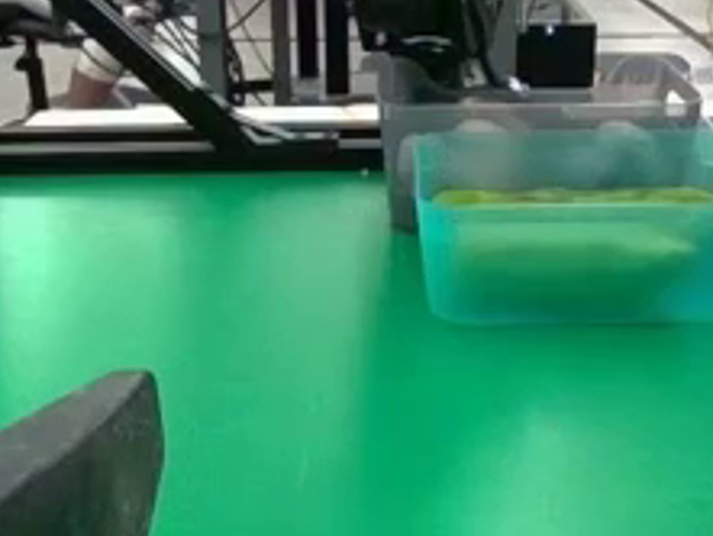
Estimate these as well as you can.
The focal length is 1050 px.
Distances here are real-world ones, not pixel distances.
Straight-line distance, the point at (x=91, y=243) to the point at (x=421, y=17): 263 mm.
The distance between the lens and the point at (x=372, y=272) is 616 mm.
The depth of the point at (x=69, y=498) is 88 mm.
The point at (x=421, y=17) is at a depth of 708 mm.
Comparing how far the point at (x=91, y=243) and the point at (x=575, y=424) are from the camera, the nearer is the point at (x=575, y=424).
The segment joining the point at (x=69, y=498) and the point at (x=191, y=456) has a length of 366 mm.
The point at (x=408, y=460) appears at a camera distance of 438 mm.
